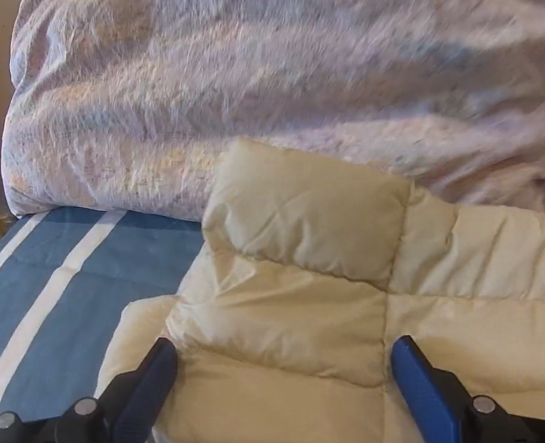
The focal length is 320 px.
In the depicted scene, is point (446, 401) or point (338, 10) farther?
point (338, 10)

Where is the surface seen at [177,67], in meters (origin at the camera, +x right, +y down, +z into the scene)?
(-0.076, -0.124, 0.222)

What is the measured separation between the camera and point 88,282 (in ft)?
0.711

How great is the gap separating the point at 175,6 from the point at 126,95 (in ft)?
0.280

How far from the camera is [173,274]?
0.719 feet

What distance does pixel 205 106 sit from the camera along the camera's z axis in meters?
0.225

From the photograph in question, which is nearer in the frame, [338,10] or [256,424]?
[256,424]

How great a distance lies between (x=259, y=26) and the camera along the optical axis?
0.655 ft

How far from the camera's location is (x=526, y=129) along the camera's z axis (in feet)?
0.591

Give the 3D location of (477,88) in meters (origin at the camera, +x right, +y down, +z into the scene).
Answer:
(0.146, -0.102, 0.179)

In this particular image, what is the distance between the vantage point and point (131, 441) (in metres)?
0.066

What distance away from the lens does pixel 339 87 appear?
20.1cm

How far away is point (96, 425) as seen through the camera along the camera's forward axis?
58 millimetres

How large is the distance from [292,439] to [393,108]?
20.8 centimetres

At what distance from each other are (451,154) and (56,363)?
0.301 metres

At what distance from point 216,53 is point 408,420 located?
25.2 cm

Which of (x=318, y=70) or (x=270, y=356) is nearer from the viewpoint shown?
(x=270, y=356)
